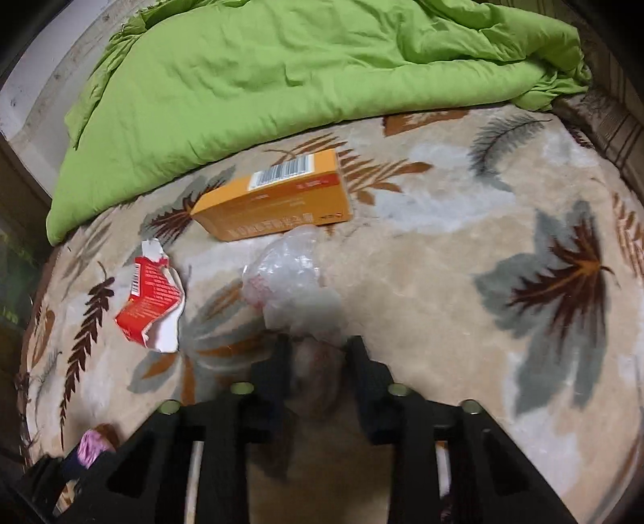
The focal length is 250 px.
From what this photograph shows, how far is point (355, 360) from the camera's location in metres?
0.097

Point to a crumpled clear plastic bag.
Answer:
(290, 277)

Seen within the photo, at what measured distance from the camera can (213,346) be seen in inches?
5.73

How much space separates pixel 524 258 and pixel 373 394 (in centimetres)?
13.2

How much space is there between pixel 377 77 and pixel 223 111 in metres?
0.204

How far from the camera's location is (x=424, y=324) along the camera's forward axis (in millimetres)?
120

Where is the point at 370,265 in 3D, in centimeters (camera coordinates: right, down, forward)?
(3.1, -0.8, 14.5)

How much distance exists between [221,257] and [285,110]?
0.192 m

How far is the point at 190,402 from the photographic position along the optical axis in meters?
0.129

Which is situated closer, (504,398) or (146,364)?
(504,398)

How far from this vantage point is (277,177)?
0.450 feet

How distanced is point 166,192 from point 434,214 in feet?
1.121

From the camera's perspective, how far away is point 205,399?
12.8 cm

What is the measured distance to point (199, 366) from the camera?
141 millimetres

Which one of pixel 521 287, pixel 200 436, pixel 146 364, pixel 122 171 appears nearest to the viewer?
pixel 200 436

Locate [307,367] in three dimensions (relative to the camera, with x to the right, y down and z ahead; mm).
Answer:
(-5, 47, 125)

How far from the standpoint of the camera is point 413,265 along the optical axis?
0.138 meters

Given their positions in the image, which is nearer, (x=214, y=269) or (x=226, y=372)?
(x=226, y=372)
